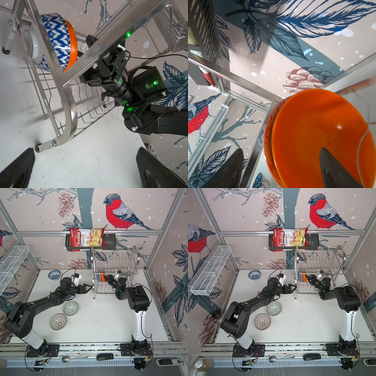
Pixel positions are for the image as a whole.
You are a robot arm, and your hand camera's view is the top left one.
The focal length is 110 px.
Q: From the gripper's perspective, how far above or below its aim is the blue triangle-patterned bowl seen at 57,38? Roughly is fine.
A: Up: 8cm.
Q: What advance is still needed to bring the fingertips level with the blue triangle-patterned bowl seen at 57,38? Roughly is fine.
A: 15cm.
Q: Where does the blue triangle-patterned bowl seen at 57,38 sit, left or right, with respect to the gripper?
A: Left.
